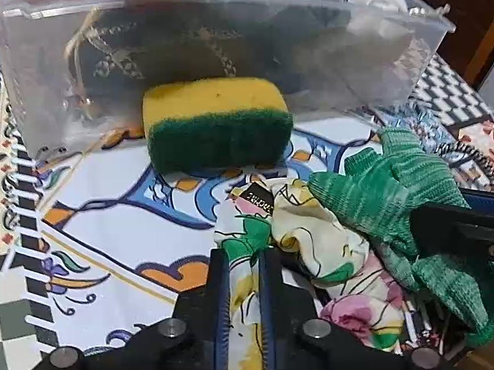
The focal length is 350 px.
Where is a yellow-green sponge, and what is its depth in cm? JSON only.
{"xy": [218, 121], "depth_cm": 14.2}
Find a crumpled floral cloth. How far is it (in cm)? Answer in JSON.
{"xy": [303, 236], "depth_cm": 12.7}
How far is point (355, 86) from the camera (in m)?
0.21
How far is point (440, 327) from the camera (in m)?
0.13
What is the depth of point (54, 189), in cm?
14.1
